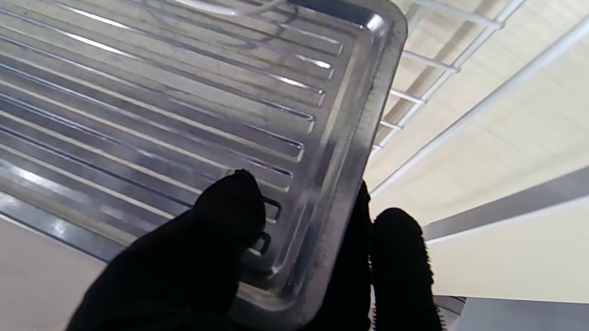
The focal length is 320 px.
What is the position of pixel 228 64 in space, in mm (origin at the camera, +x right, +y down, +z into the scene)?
(-29, -43, 136)

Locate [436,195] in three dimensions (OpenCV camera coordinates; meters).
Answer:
(0.133, 0.029, 0.320)

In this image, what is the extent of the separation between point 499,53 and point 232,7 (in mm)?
137

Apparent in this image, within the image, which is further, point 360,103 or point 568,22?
point 568,22

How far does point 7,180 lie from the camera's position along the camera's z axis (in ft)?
0.371

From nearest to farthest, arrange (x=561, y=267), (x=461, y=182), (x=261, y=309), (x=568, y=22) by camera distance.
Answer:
(x=261, y=309) → (x=568, y=22) → (x=461, y=182) → (x=561, y=267)

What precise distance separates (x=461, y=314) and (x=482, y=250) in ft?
1.166

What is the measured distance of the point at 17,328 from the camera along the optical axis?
364 mm

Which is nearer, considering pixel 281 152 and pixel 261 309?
pixel 261 309

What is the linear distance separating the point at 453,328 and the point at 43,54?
69.5 cm

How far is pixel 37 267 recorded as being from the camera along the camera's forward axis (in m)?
0.396

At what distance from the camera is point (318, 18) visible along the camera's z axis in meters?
0.144

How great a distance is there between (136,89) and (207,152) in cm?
4.4

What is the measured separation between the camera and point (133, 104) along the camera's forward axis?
0.128 m

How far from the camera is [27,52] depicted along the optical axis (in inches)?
5.28

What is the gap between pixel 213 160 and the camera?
0.122 m

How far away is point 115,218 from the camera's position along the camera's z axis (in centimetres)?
11.2

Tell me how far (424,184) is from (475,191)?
0.129 feet

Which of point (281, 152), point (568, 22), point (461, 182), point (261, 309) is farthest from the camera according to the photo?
point (461, 182)

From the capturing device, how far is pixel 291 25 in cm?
14.3

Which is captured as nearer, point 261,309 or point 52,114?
point 261,309

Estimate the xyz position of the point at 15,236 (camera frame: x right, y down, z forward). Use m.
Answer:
(-0.393, 0.100, 0.397)

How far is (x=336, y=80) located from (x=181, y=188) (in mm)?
76
